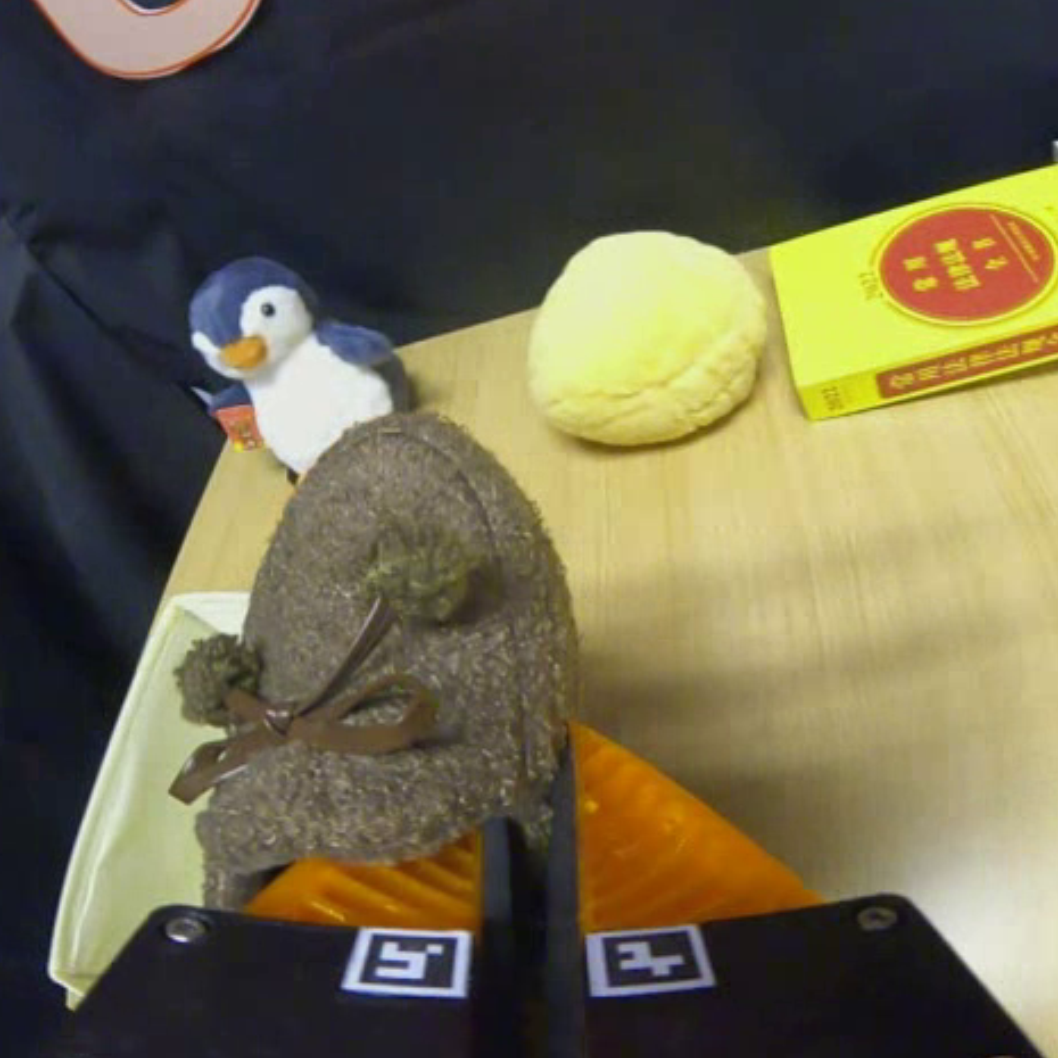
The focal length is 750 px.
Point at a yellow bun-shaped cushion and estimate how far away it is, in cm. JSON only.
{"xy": [645, 335], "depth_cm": 46.7}
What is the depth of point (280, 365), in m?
0.570
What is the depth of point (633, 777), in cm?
11.3
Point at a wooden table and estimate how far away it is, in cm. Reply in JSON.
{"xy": [947, 604], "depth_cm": 36.2}
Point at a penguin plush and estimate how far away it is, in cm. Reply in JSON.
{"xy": [292, 360], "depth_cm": 57.1}
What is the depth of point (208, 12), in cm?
56.7
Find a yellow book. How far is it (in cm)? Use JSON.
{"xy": [963, 287], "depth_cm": 44.6}
